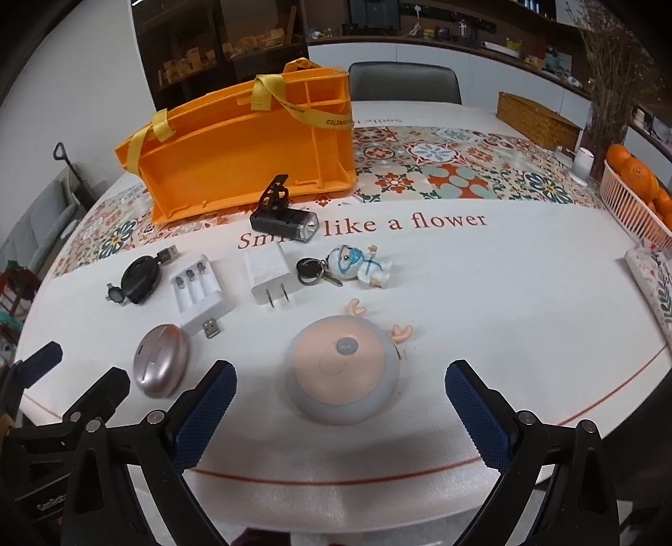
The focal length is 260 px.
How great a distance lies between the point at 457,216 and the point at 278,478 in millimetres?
293

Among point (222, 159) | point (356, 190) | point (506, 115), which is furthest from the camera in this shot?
point (506, 115)

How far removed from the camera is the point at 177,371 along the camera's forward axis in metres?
0.160

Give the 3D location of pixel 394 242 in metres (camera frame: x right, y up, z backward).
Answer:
(0.052, 0.045, -0.241)

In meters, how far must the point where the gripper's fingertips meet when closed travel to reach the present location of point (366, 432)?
0.057

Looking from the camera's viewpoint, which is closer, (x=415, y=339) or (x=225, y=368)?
(x=225, y=368)

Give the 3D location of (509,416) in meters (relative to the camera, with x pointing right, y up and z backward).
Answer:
(0.057, -0.043, -0.066)

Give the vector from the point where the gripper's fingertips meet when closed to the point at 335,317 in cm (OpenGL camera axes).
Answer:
(-0.4, 1.9, -3.8)

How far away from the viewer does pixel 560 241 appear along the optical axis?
228 mm

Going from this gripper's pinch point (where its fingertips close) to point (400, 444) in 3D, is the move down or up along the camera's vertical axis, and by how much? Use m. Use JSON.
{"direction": "down", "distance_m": 0.059}

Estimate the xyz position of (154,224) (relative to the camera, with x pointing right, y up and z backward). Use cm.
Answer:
(-26.3, 9.2, -29.0)

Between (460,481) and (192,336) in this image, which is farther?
(192,336)

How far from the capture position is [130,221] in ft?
1.135

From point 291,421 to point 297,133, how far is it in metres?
0.262

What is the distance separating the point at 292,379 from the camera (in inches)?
5.60

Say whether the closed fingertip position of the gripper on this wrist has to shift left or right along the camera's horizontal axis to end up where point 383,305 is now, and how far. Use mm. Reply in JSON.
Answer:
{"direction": "right", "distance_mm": 33}

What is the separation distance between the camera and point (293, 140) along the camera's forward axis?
240mm

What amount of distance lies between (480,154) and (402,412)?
0.442 meters

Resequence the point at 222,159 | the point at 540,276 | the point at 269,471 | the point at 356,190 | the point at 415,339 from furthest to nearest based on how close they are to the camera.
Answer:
the point at 356,190
the point at 222,159
the point at 540,276
the point at 415,339
the point at 269,471

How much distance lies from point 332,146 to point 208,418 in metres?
0.269

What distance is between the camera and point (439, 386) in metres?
0.157

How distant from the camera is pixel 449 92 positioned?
616 mm

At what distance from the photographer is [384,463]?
0.130 m

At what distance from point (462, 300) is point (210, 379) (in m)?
0.187

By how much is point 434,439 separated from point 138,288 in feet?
0.971

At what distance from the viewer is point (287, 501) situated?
0.117 metres

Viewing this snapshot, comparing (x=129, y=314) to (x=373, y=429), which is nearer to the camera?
(x=373, y=429)
